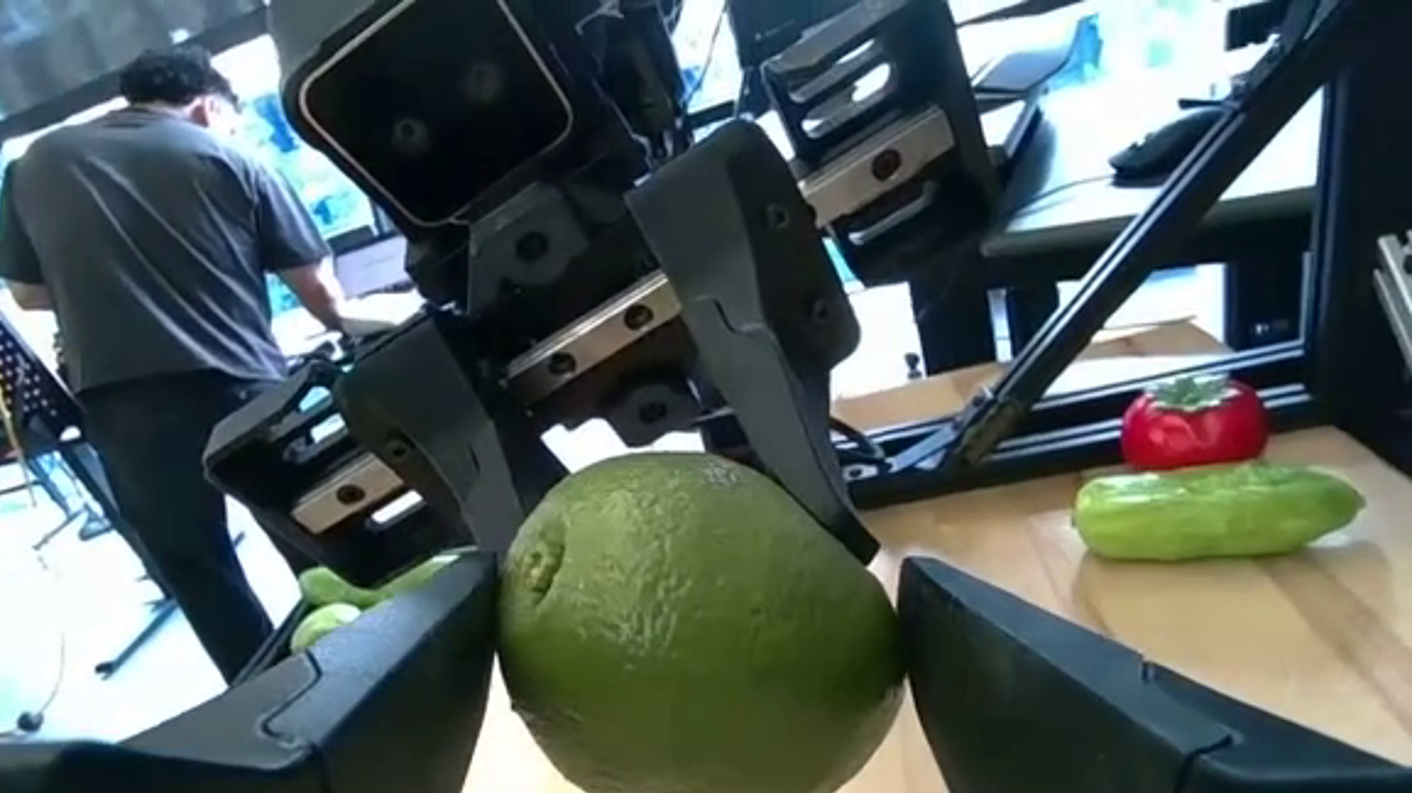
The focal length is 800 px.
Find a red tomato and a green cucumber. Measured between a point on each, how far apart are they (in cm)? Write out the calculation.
Red tomato: pixel (1197, 417), depth ≈ 42.0 cm
Green cucumber: pixel (1251, 510), depth ≈ 38.4 cm
Difference in the image plane ≈ 4.7 cm
Depth difference = 42.0 − 38.4 = 3.6 cm
Total distance = √(difference in the image plane² + depth difference²) = √(4.7² + 3.6²) = 5.9 cm
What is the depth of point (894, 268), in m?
0.18
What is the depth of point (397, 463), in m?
0.16
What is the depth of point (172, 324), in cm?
150.3
